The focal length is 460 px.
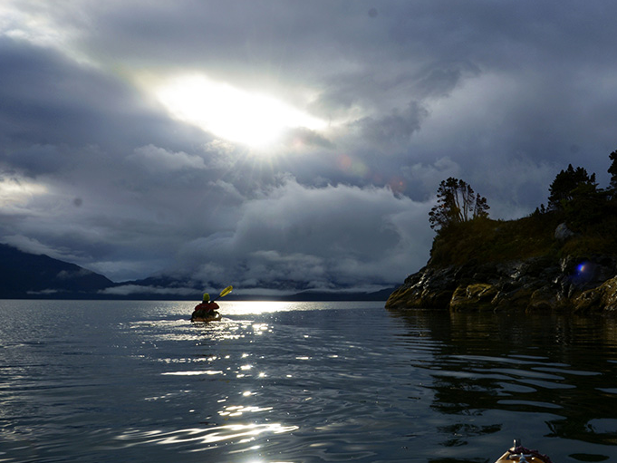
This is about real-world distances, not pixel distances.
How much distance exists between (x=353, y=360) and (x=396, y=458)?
9260mm

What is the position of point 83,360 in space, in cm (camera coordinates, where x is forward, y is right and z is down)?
(1625, -761, 439)

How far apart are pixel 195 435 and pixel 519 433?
463 centimetres

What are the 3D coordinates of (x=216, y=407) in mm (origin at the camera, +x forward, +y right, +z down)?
(8586, -1674, 3232)

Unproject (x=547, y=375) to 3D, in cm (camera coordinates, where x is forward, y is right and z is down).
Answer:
(1073, 580, 350)

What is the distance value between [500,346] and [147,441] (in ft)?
47.0

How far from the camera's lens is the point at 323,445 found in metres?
6.09

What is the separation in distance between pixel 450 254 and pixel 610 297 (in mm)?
38620

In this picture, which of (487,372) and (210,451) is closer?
(210,451)

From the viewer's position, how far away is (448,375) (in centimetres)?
1115

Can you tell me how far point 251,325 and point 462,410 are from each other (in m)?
28.9

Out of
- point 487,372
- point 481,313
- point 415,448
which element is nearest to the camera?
point 415,448

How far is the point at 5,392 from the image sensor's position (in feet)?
34.8

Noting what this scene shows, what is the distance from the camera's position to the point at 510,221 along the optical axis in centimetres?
7103

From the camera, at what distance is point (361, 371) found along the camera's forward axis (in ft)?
40.0

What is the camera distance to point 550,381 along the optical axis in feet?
32.9

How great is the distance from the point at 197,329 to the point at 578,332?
913 inches

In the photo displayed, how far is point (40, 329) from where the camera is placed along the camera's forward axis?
114ft

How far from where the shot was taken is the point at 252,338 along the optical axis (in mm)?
23987

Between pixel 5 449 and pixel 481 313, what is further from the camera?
pixel 481 313

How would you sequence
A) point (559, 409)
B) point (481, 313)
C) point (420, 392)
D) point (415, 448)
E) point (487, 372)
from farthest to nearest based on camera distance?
point (481, 313)
point (487, 372)
point (420, 392)
point (559, 409)
point (415, 448)

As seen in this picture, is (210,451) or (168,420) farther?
(168,420)

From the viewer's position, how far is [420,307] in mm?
63210
